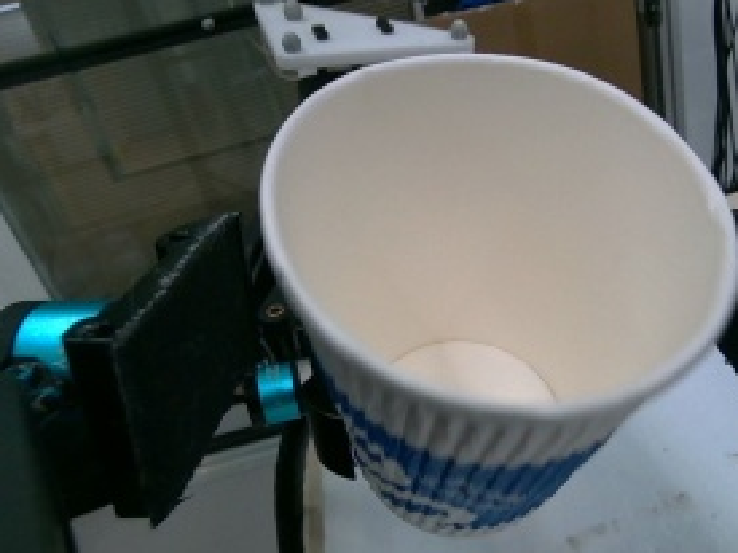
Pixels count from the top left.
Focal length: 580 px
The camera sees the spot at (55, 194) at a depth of 8 ft.
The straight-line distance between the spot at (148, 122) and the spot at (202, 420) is 8 ft.
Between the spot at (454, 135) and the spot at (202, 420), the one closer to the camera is the spot at (202, 420).
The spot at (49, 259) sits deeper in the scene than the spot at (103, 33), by 2 ft.
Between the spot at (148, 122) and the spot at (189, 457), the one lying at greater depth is the spot at (148, 122).
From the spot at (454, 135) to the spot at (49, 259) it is 9 ft.
